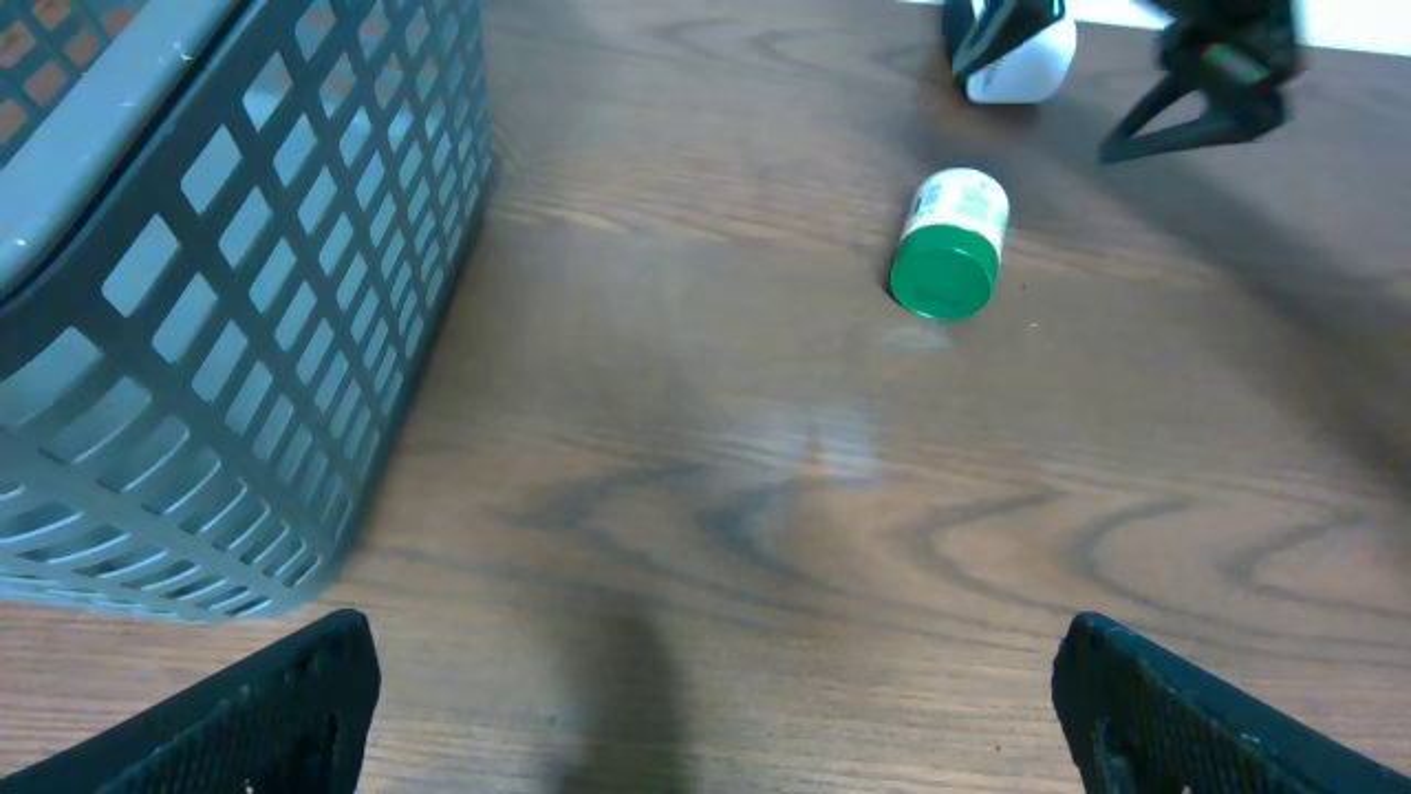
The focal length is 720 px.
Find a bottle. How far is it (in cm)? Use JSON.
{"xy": [953, 234], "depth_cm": 45.0}
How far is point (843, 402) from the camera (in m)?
0.456
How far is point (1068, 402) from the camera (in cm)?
47.2
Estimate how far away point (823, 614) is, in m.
0.387
